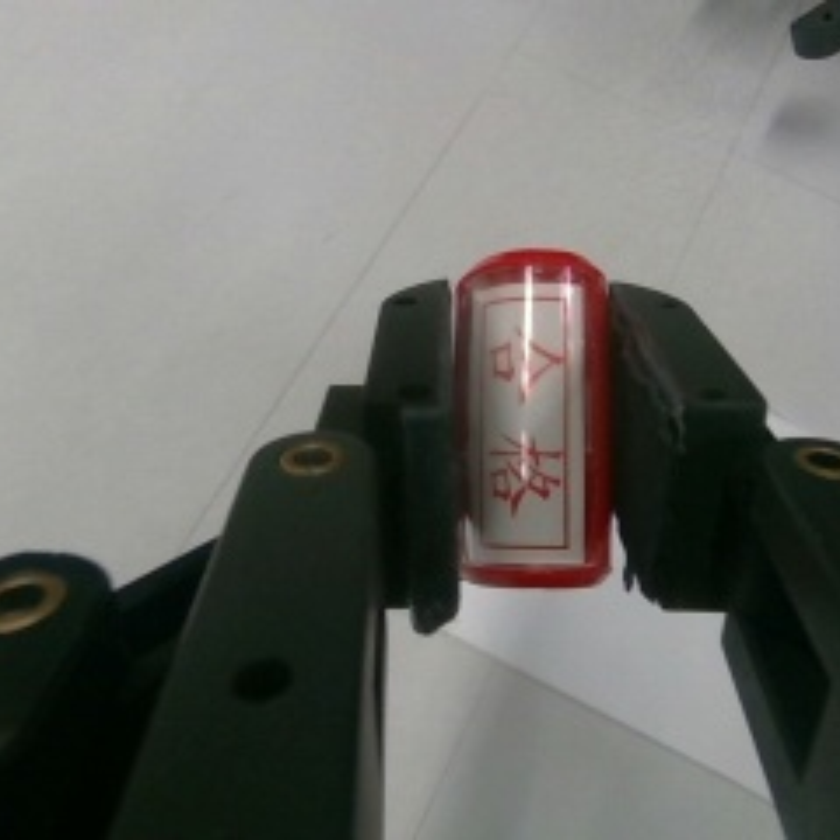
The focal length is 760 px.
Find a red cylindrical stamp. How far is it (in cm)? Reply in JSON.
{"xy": [530, 295], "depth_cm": 10.0}
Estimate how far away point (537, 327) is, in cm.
9.9
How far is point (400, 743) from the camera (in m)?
0.198
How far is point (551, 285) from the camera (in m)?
0.100
